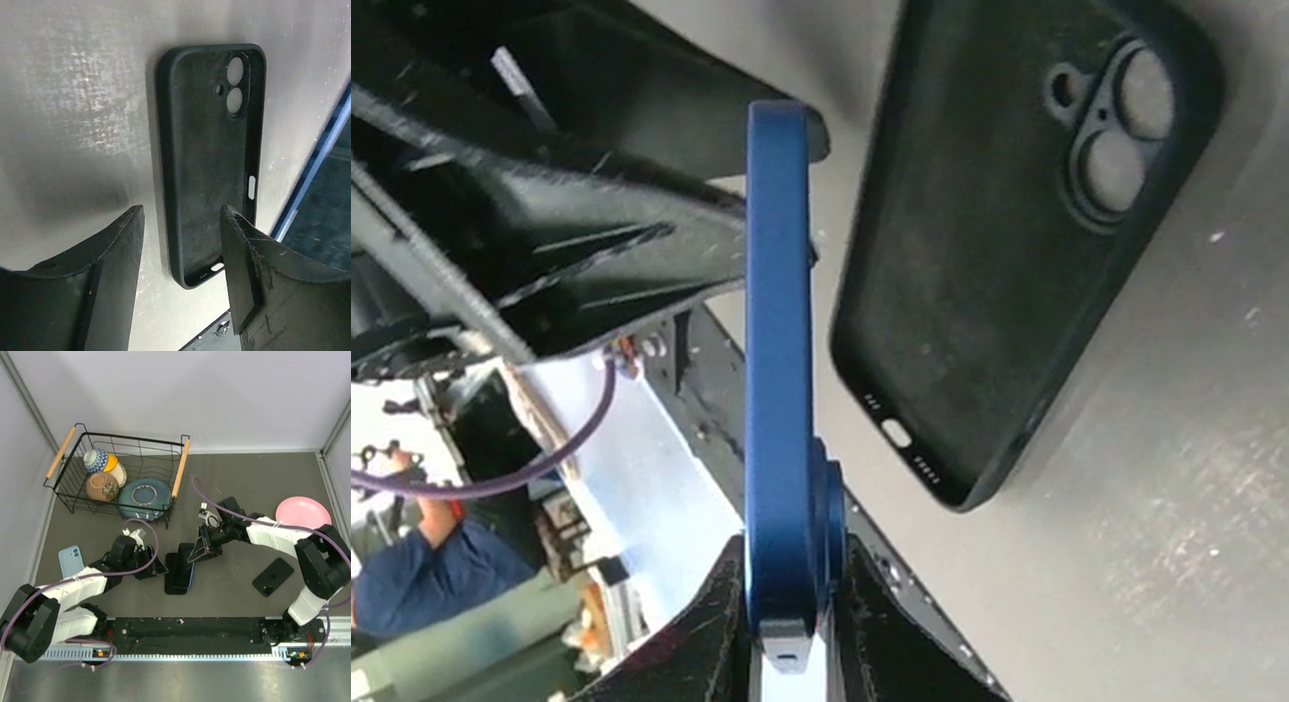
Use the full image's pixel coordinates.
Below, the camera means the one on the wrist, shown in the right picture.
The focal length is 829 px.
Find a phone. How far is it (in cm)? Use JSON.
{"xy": [779, 346], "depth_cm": 10.6}
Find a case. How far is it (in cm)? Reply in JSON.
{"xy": [1025, 196], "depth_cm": 18.7}
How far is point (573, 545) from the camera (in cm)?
297.9
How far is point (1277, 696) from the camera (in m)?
0.188
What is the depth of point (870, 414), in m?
0.272
